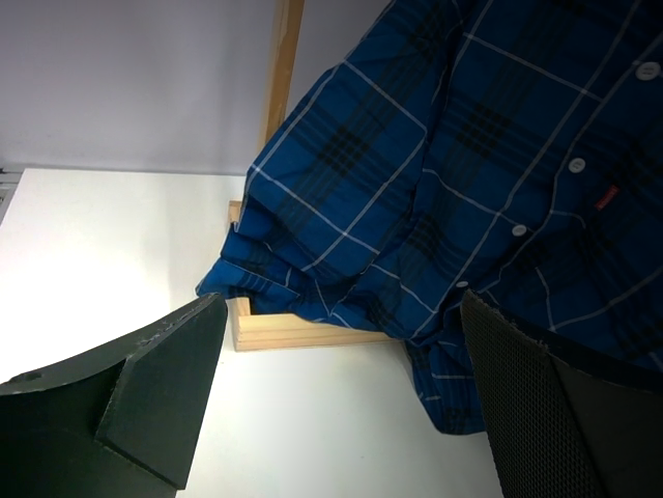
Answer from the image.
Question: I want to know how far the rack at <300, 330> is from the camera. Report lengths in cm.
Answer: 48.7

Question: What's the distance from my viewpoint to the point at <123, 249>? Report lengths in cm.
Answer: 56.8

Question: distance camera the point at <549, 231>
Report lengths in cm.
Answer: 35.7

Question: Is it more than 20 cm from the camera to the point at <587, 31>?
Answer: Yes

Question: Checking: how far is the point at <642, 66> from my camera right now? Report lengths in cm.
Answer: 29.3

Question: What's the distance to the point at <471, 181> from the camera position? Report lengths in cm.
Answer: 36.2

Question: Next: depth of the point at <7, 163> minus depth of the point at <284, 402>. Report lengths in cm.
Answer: 21.5

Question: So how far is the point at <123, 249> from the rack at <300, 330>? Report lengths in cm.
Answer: 28.7

